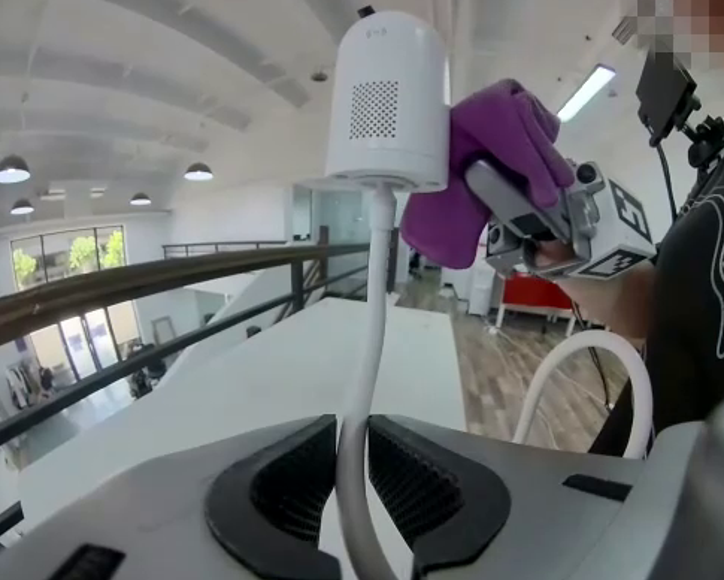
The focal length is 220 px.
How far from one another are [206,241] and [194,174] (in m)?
2.772

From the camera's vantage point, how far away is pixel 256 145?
4525mm

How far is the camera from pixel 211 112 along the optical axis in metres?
3.352

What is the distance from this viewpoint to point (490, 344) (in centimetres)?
250.2

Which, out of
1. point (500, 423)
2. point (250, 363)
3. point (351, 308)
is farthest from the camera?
point (500, 423)

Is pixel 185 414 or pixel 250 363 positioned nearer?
pixel 185 414

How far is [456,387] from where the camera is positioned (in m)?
0.487

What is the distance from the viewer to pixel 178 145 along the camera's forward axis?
3955 millimetres

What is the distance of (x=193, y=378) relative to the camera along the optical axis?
1.481 ft

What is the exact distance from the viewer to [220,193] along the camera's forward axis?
513.1cm

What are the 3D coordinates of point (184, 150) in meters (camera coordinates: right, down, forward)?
(-4.450, -3.662, 4.334)

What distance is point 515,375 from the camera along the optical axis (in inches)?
74.35

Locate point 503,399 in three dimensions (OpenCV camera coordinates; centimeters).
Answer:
(117.7, 88.4, 157.9)

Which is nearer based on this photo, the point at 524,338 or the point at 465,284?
the point at 524,338

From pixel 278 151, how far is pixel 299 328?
16.975 ft

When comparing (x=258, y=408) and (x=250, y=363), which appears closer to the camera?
(x=258, y=408)

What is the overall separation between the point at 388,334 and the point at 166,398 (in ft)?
2.219

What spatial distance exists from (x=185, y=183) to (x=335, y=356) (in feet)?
25.366

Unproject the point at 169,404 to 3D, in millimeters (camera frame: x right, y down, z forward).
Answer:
(-409, 240, 353)

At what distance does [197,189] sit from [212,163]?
92.8cm

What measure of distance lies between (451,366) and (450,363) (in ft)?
0.058

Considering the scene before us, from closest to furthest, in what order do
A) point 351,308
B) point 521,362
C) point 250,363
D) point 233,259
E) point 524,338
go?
point 250,363
point 233,259
point 351,308
point 521,362
point 524,338

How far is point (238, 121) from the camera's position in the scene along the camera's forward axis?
4035mm
